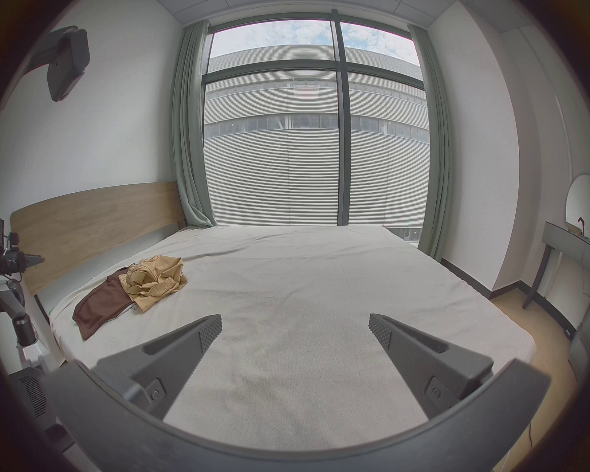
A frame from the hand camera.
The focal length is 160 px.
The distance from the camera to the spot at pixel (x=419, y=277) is 22 inches.
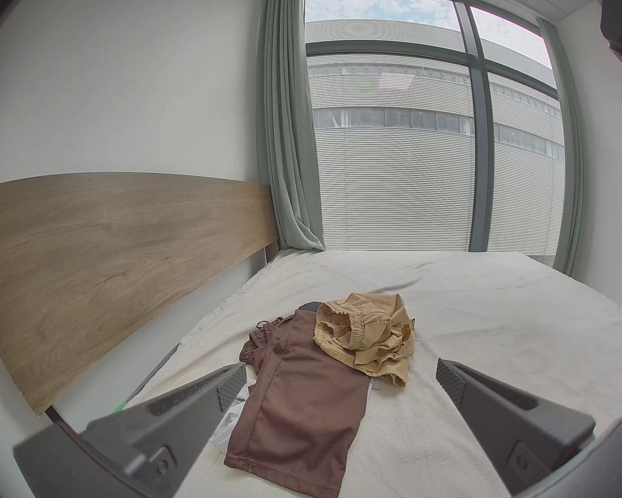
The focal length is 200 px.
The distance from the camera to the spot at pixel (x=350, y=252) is 55 inches.
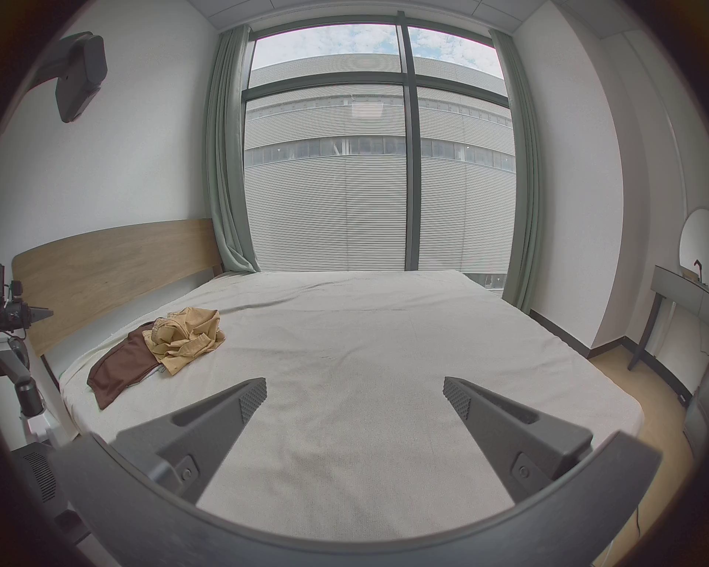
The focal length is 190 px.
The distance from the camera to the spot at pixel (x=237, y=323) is 27 inches.
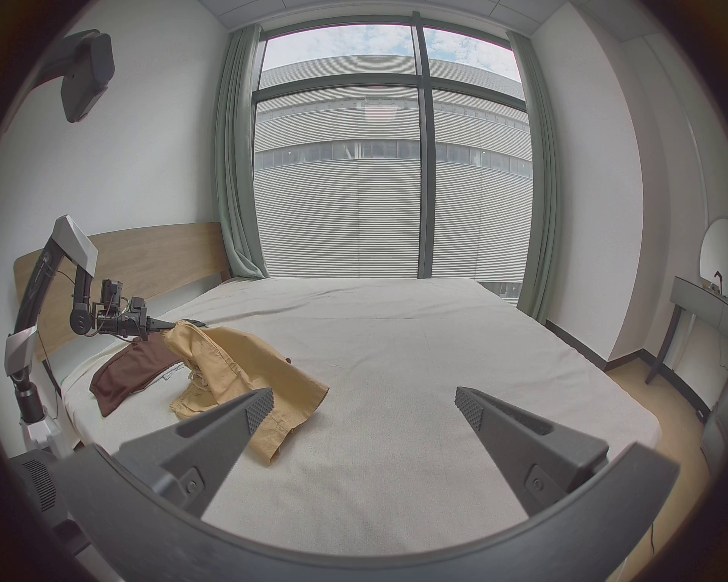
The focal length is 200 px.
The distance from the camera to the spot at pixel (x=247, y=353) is 16 inches.
